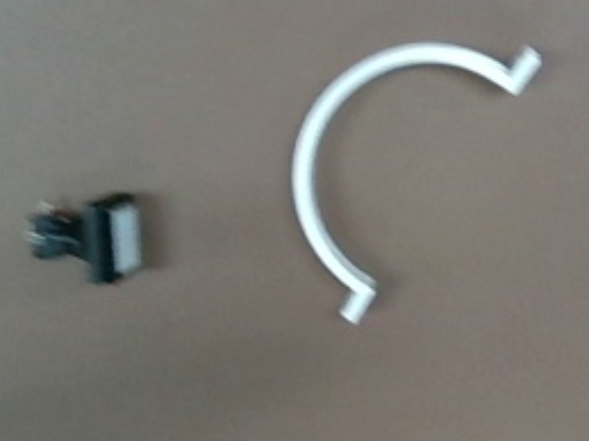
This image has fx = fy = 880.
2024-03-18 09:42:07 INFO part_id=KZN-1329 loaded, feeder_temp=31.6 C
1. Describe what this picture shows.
A white curved piece with short bent ends and a small black-and-white part lie apart on a plain brown surface.
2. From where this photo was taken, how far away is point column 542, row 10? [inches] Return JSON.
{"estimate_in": 19.9}
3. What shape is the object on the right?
An open arc, like a letter C
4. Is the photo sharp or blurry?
Somewhat blurry
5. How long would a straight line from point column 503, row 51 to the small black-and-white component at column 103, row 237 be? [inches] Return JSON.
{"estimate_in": 10.4}
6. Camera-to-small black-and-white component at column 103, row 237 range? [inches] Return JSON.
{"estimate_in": 21.6}
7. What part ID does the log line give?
KZN-1329
